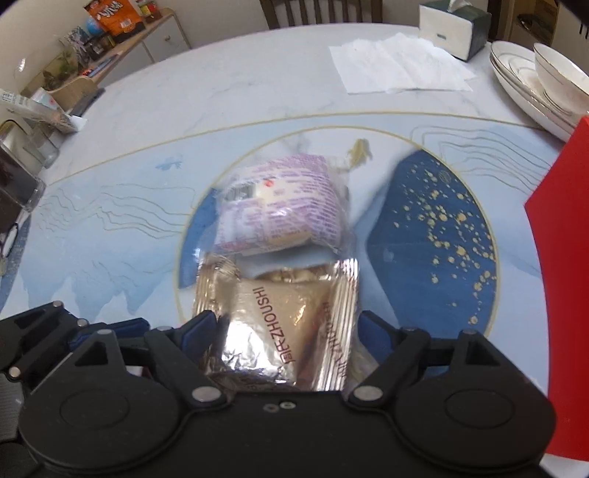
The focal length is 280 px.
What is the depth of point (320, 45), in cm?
32.9
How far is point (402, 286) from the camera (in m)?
0.169
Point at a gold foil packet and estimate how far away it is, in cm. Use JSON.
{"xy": [287, 324], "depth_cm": 11.4}
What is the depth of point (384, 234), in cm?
18.8
